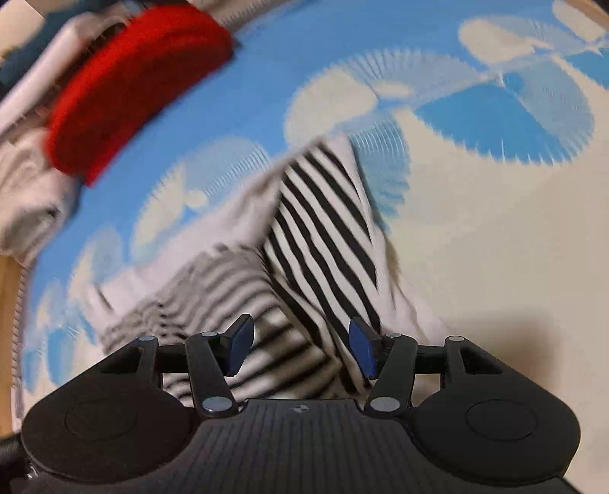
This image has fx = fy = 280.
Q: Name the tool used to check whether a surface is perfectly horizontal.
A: A spirit level
Q: What's the length of the vector from the folded red knit @ (x=129, y=87) to pixel (x=188, y=147)?
A: 291 mm
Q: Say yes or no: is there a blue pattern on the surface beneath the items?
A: Yes, there is.
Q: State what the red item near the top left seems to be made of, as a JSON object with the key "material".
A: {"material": "knitted or woven fabric"}
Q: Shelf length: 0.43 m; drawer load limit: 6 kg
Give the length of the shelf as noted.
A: 0.43 m
Q: If I'm looking through this camera, how far away is pixel (x=149, y=68)?
A: 477 mm
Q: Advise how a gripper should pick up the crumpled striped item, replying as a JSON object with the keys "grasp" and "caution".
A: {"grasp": "pinch a raised fold of the fabric and lift slowly", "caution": "avoid catching the sheet underneath"}
